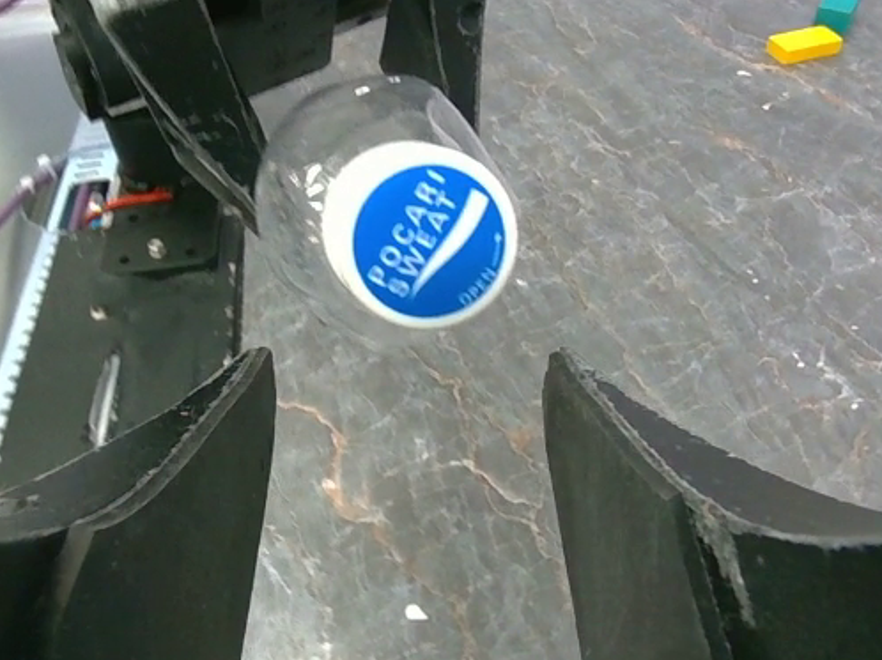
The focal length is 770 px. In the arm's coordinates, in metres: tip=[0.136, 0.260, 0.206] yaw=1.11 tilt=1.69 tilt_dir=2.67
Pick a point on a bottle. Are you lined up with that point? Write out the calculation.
Bottle: at (381, 197)
Going straight down, the gripper lands at: (409, 360)
Error right in the picture ≈ -0.003 m
Error up in the picture ≈ -0.005 m (measured parallel to the ground, though from here the point appears above the landing spot)
Picture right, in the arm's axes = (cos(yaw), sin(yaw)) = (cos(1.11), sin(1.11)) = (0.445, 0.896)
Picture up, in the arm's axes = (-sin(yaw), cos(yaw)) = (-0.896, 0.445)
Move = error right × picture right + error up × picture up = -0.003 × (0.445, 0.896) + (-0.005) × (-0.896, 0.445) = (0.003, -0.005) m
New position = tip + move = (0.136, 0.260) + (0.003, -0.005) = (0.139, 0.255) m
Length of the move = √(0.003² + (-0.005)²) = 0.006 m
Lined up (within 0.02 m)? 0.006 < 0.02, so yes
